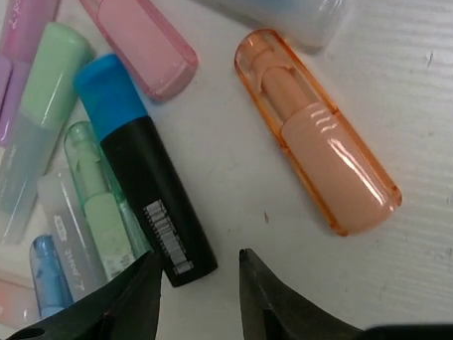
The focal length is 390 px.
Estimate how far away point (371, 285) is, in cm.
14.9
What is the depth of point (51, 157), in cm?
20.3
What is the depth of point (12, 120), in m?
0.20
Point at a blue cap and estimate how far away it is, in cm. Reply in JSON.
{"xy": [111, 96], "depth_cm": 16.8}
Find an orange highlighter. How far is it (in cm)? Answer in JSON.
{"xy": [315, 131], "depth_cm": 13.9}
